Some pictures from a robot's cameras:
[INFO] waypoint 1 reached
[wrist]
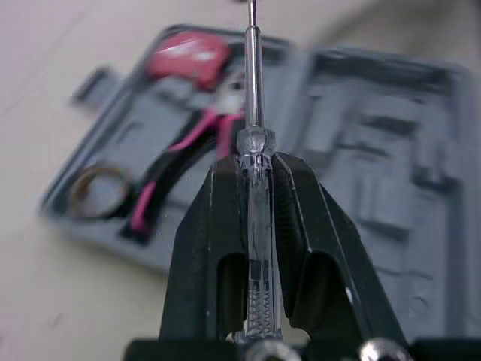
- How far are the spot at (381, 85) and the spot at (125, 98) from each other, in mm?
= 212
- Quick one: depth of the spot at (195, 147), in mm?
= 215
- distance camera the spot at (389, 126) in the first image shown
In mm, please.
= 207
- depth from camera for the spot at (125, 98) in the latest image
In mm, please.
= 253
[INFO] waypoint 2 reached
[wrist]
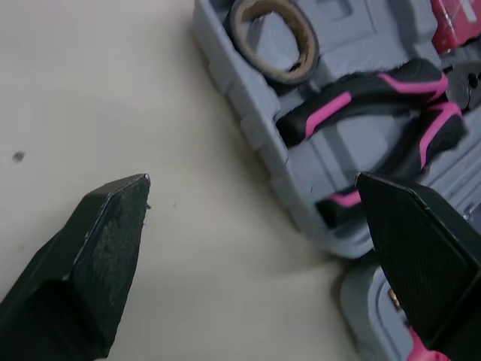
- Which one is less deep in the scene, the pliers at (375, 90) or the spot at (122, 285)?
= spot at (122, 285)
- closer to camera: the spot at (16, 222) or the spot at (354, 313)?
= spot at (16, 222)
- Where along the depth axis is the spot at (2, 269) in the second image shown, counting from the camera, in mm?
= 86
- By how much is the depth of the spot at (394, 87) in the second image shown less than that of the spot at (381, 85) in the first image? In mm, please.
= 91
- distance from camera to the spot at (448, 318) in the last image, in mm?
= 60
